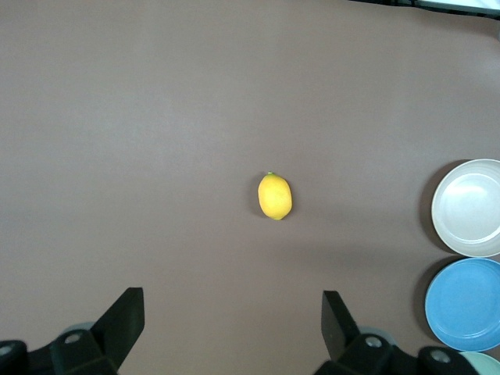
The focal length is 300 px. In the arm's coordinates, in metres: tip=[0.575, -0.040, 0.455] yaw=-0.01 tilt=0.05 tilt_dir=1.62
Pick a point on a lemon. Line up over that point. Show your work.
Lemon: at (275, 194)
Where the gripper would land: (248, 212)
Error right in the picture ~ 0.052 m
Error up in the picture ~ 0.039 m
Picture right, in the arm's axes = (cos(yaw), sin(yaw)) = (cos(-0.01), sin(-0.01)) = (1.000, -0.010)
Picture up, in the arm's axes = (-sin(yaw), cos(yaw)) = (0.010, 1.000)
Move = error right * picture right + error up * picture up = 0.052 * (1.000, -0.010) + 0.039 * (0.010, 1.000) = (0.052, 0.038) m
Target = tip + move = (0.575, -0.040) + (0.052, 0.038) = (0.627, -0.002) m
Length of the move = sqrt(0.052**2 + 0.038**2) = 0.064 m
Already lined up (within 0.02 m)? 0.064 >= 0.02, so no
